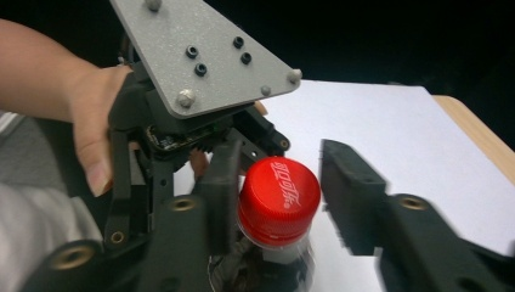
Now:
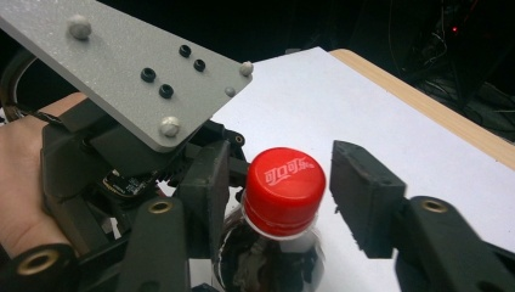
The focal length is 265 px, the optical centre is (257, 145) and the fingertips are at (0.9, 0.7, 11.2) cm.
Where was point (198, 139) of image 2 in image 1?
[248, 130]
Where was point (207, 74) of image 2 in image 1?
[250, 68]
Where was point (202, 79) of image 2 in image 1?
[242, 71]
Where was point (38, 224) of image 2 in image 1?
[98, 142]
